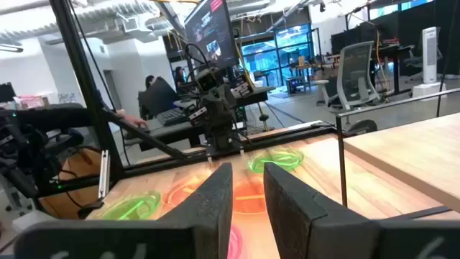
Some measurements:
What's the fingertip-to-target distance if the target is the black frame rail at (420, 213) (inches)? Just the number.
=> 15
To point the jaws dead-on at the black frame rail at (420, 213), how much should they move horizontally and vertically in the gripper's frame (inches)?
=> right: 11, down: 7
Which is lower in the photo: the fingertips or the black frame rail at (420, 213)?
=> the black frame rail at (420, 213)
